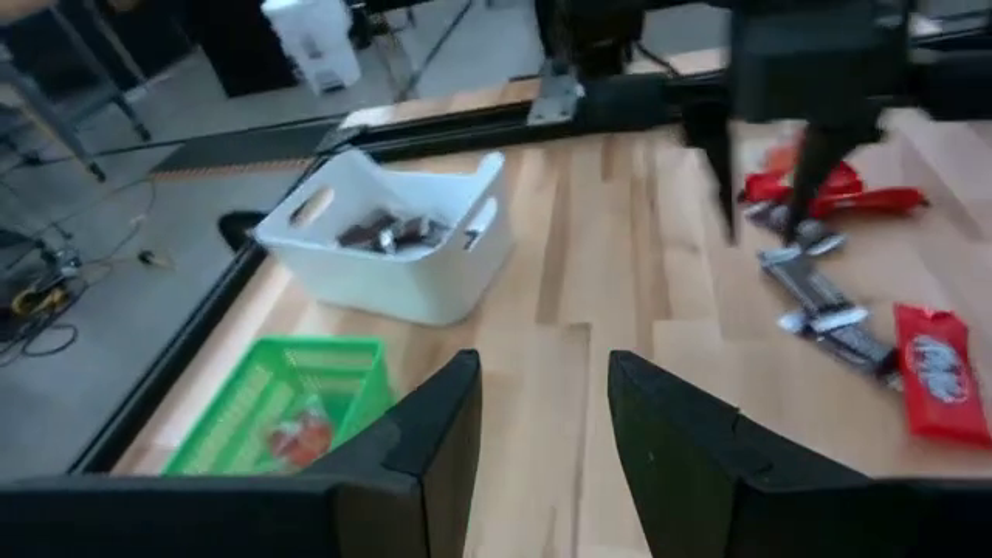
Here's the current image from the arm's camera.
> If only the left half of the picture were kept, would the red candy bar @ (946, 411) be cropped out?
Yes.
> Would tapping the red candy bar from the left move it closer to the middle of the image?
No.
